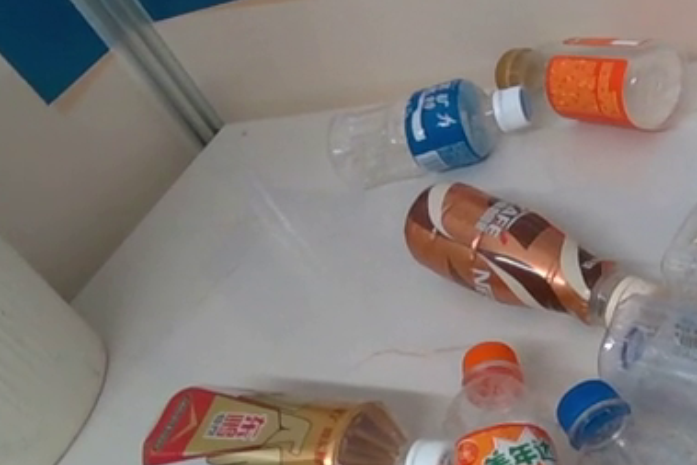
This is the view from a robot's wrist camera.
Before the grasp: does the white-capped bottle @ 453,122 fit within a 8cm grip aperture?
Yes
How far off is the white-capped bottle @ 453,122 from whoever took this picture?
529mm
